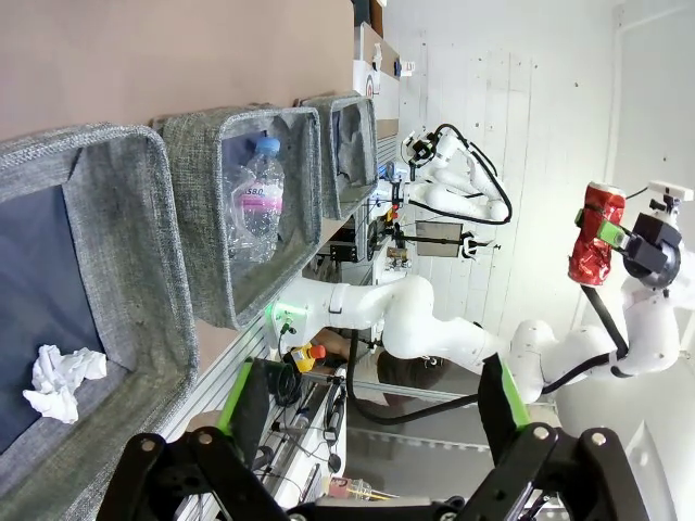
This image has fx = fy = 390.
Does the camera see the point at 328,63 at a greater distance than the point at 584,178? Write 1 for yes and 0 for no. 0
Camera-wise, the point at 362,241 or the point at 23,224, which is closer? The point at 23,224.
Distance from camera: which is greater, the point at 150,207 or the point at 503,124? The point at 503,124.
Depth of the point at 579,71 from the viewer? ~262 cm.
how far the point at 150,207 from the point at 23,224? ~10 cm.
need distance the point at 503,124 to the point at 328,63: ~271 cm.
